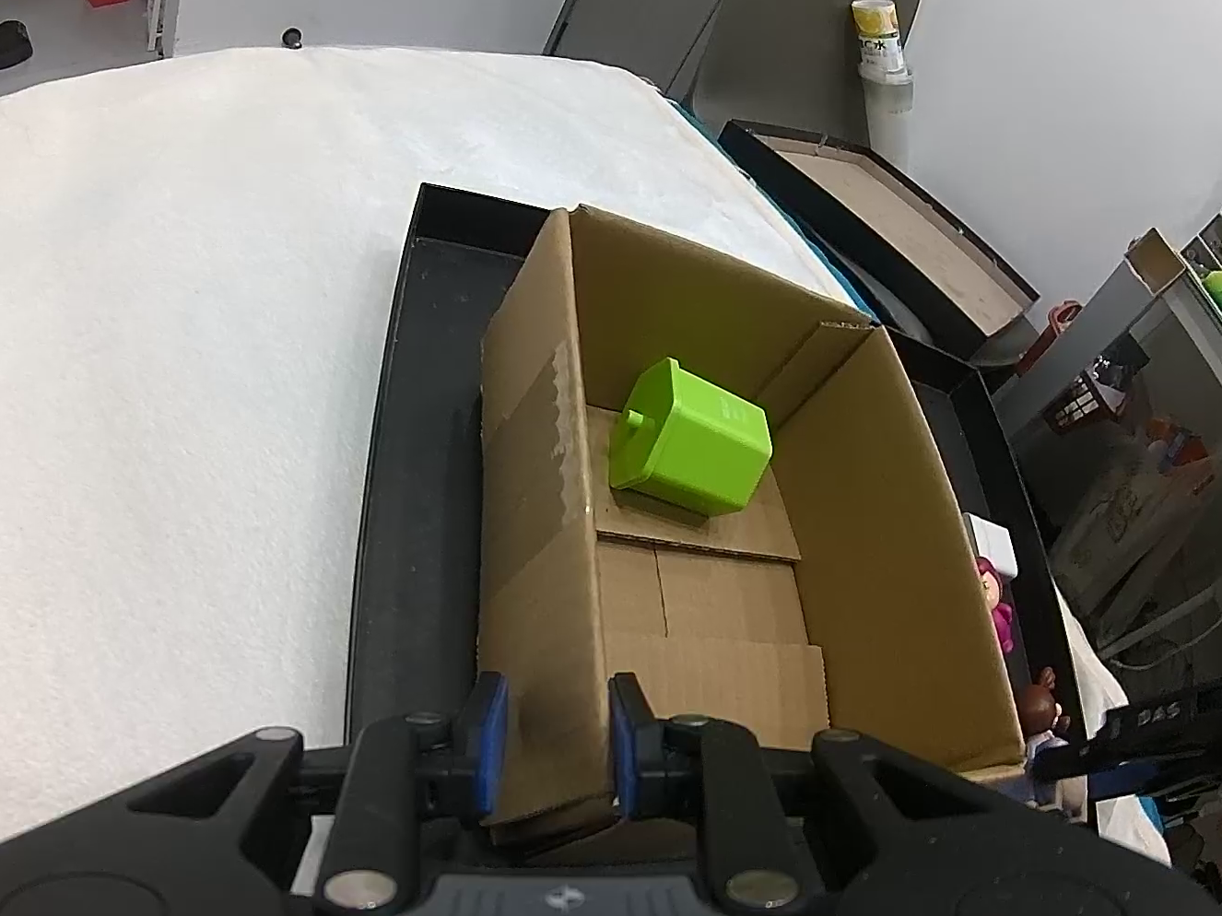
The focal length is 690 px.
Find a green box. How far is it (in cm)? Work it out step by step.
Position in the image: (689, 445)
Opposite edges: (622, 413), (760, 479)
Apparent size = sqrt((760 - 622)^2 + (479 - 413)^2) = 153 px
Actual size ≈ 6.3 cm
Distance from the camera = focal length * actual size / apparent size = 690 * 6.3 / 153 = 28.4 cm
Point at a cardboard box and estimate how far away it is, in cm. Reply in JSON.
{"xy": [833, 603], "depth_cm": 28.2}
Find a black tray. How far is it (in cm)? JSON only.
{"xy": [413, 628], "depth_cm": 23.5}
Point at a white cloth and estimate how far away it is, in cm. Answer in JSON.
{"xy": [116, 295], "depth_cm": 26.6}
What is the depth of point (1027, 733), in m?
0.318
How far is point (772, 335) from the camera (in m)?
0.282
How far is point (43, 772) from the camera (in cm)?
16.4
